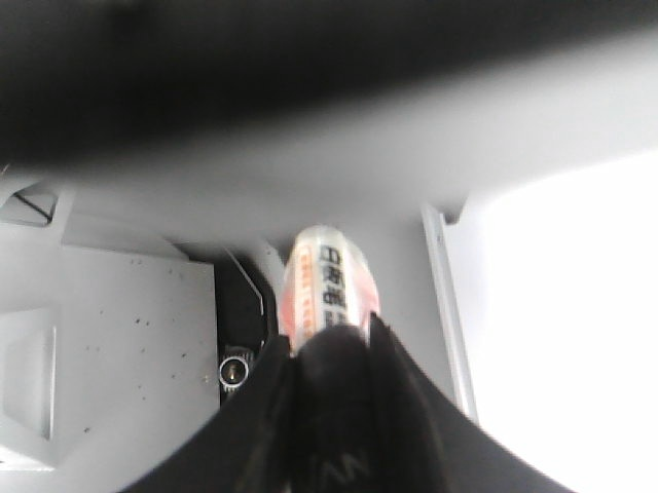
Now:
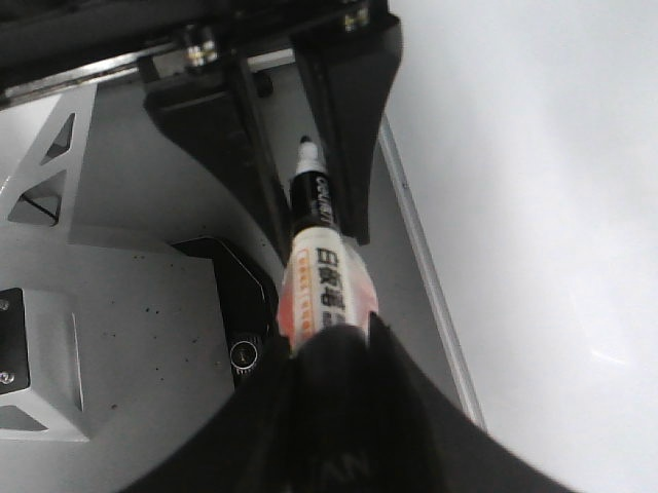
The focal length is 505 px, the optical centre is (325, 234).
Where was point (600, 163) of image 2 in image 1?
out of view
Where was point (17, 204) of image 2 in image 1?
[8, 201]
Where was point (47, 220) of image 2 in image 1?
[40, 220]
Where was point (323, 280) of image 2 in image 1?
moved
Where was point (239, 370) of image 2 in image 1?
[226, 388]
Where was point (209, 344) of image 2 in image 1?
[199, 359]
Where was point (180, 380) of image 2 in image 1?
[163, 399]
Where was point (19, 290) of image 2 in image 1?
out of view
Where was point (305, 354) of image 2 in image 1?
on the gripper
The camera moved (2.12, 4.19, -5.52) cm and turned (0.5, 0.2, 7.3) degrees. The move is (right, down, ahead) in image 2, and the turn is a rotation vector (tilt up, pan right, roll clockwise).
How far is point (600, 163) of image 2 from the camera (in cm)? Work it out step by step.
Same point in image 1: out of view, so can't triangulate
Depth: about 31.6 cm
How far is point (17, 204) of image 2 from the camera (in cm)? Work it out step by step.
Same point in image 1: (8, 201)
Lens distortion: small
Without the rotation = (8, 201) rotated by (-0.5, -0.2, -7.3) degrees = (4, 246)
Disparity in y = 246 - 204 = 42 px
Pixels from centre = 246 - 234 = 12 px
Depth = (focal length * move down - pixels from centre * move ahead) / disparity = (505 * 4.19 - 12 * (-5.52)) / 42 = (2115.95 - (-66.24)) / 42 = 2182.19 / 42 = 52.0 cm
